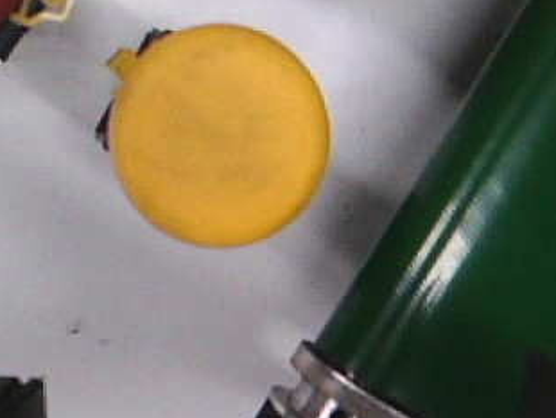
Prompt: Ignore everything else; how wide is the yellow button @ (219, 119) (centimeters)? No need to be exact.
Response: 4

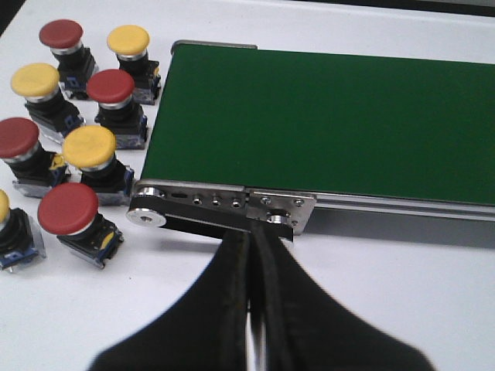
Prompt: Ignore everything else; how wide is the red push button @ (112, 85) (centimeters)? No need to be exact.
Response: 4

